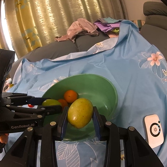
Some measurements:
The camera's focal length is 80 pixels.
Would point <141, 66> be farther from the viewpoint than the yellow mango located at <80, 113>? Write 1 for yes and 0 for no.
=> 1
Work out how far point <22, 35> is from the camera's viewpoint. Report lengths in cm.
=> 71.7 centimeters.
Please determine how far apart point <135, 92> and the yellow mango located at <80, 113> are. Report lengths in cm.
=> My estimate is 24.8 centimeters.
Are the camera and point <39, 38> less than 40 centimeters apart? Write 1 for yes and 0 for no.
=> 0
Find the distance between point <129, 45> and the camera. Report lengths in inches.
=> Estimated at 17.9 inches.
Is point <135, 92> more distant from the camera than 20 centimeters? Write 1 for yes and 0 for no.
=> 1
